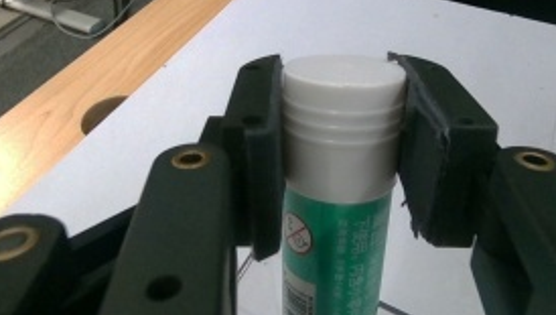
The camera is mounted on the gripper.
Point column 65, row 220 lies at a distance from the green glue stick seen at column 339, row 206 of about 240 millimeters.
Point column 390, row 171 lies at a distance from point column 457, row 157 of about 21 millimeters.
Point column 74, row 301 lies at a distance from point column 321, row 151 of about 50 millimeters.
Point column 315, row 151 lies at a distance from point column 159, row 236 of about 39 millimeters.
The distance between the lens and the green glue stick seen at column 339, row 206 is 94 millimeters.
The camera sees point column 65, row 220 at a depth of 284 millimeters.
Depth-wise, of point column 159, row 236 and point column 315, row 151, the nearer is point column 159, row 236.
